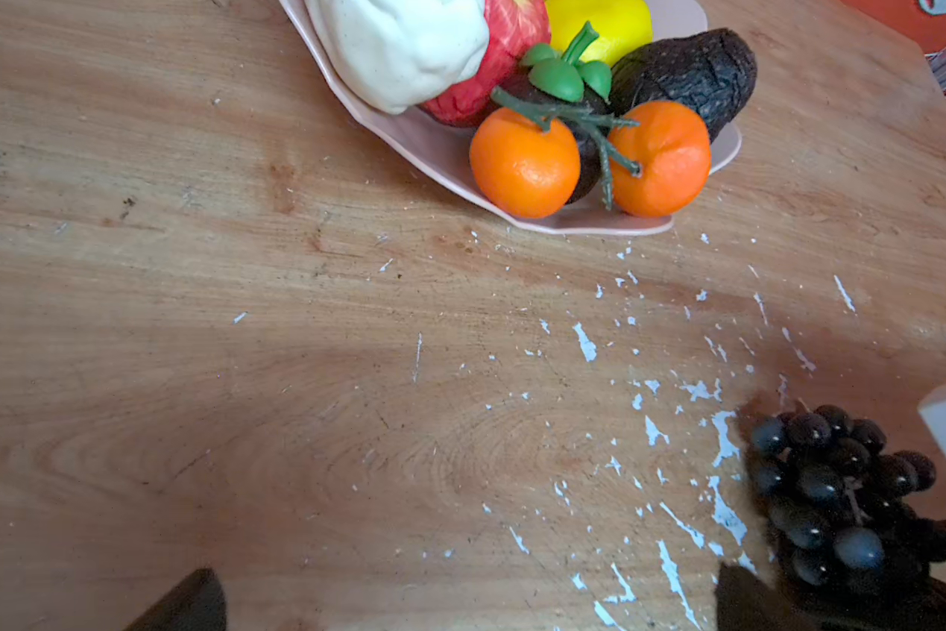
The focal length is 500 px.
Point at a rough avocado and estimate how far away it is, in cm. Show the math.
Pixel: (701, 70)
Edges: (622, 57), (752, 92)
Size in the image = √((752 − 622)² + (92 − 57)²) = 135 px
Real size ≈ 6.0 cm
Distance = focal length × real size ÷ size in the image = 500 × 6.0 ÷ 135 = 22.2 cm
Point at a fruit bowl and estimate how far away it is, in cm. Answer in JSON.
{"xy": [577, 219], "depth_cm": 22.3}
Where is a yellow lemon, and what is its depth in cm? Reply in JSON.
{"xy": [601, 4], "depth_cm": 25.8}
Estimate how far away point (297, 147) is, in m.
0.237
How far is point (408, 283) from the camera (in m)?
0.234
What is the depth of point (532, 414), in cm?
23.4
